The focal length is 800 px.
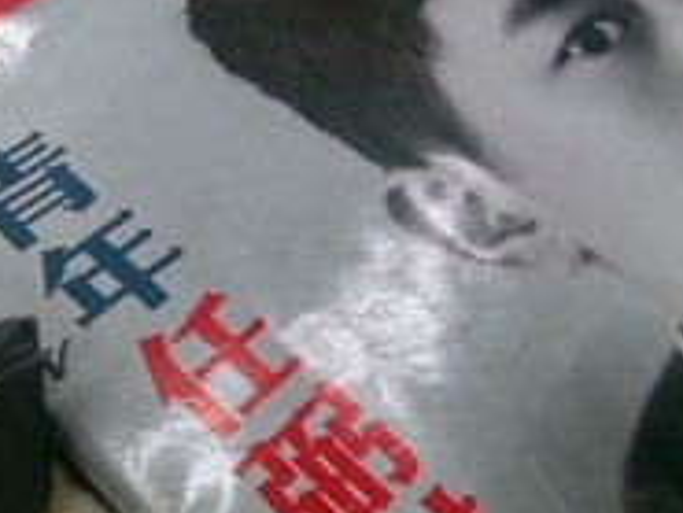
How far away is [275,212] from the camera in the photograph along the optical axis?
11.8 centimetres

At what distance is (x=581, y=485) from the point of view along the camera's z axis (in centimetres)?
10.1

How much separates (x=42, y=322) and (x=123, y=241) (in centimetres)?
1.6

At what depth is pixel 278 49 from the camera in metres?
0.135

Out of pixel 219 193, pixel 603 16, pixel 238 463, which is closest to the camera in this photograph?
pixel 238 463

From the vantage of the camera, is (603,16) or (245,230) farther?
(603,16)

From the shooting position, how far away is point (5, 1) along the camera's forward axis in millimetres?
134

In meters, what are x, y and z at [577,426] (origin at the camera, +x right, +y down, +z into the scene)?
(0.030, 0.022, 0.105)

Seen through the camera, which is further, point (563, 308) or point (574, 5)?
point (574, 5)

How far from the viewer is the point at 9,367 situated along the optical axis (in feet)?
0.250

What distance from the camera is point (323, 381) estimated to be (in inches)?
4.09

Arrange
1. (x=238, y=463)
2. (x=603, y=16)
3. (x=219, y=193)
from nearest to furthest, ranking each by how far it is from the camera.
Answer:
(x=238, y=463) → (x=219, y=193) → (x=603, y=16)

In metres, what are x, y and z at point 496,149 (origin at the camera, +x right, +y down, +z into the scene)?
(0.024, -0.016, 0.128)

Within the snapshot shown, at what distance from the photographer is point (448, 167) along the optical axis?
0.411 feet

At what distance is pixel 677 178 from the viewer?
0.128 m

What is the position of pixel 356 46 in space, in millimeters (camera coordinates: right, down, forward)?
(2, -35, 137)

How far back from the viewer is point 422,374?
10.6 cm

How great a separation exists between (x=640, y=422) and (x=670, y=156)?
0.152 feet

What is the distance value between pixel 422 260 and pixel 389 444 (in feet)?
0.093

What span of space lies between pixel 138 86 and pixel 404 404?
66 mm

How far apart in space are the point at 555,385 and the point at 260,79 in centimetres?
6.6

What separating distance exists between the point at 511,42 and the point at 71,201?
78 mm

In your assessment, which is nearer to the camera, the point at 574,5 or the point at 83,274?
the point at 83,274
